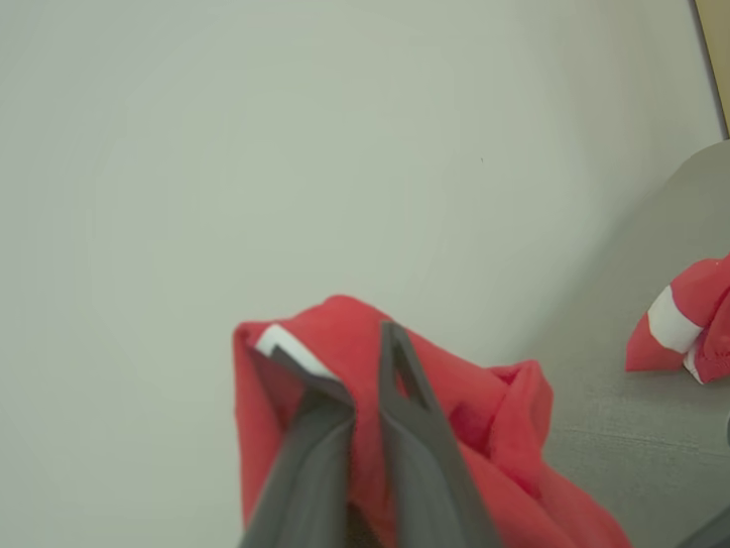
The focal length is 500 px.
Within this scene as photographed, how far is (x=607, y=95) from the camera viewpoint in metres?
1.129

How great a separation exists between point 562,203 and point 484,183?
0.245 metres

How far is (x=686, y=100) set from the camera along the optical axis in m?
1.333

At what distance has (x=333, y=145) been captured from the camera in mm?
657

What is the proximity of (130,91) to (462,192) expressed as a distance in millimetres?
504

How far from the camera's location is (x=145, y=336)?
1.671 feet

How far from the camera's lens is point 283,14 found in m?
0.618

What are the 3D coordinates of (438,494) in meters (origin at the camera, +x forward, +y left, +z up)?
(0.065, -0.010, -0.029)

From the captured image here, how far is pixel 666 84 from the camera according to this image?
1.294 m

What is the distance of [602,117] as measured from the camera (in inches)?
43.73

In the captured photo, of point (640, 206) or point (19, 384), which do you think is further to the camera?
point (640, 206)

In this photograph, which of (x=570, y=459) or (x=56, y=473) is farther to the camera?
(x=570, y=459)

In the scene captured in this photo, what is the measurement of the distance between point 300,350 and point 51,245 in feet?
1.549

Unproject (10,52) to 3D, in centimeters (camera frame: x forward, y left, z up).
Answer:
(44.4, 32.5, 20.3)

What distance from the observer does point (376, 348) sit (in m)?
0.094

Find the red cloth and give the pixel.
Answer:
(497, 443)

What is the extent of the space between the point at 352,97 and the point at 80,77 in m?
0.334

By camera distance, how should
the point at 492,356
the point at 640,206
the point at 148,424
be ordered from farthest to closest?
the point at 640,206 > the point at 492,356 > the point at 148,424
